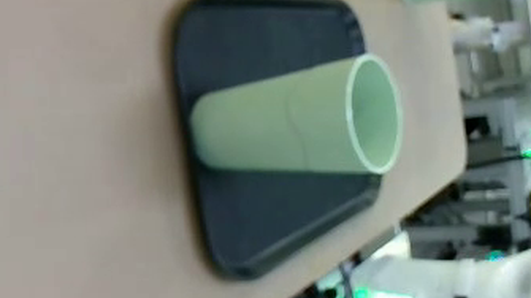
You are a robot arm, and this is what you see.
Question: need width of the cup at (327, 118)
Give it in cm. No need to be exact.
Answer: 7

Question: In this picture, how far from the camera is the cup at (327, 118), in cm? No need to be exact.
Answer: 39

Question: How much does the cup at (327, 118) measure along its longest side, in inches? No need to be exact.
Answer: 7

